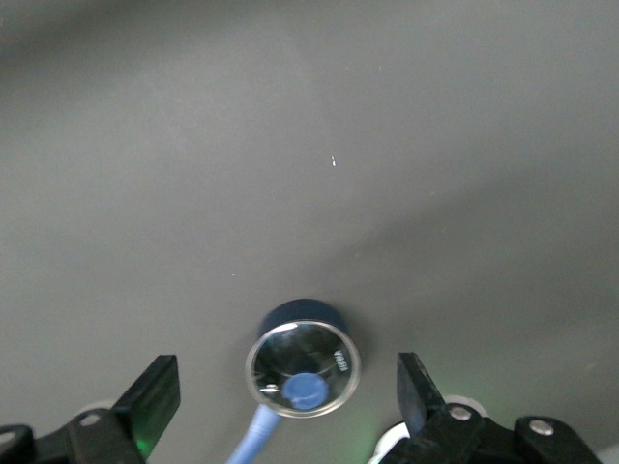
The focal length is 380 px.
[INFO] the spot at (x=442, y=102) depth value: 56 cm
[INFO] farther of the spot at (x=460, y=338) and the spot at (x=277, y=392): the spot at (x=460, y=338)
[INFO] the spot at (x=506, y=429) range from camera: 11 cm
[INFO] measured depth of the spot at (x=53, y=17): 51 cm
[INFO] depth of the spot at (x=109, y=221): 58 cm
[INFO] the spot at (x=368, y=154) distance from lens: 57 cm
[INFO] straight-line distance the spot at (x=506, y=429) to the spot at (x=442, y=102): 54 cm
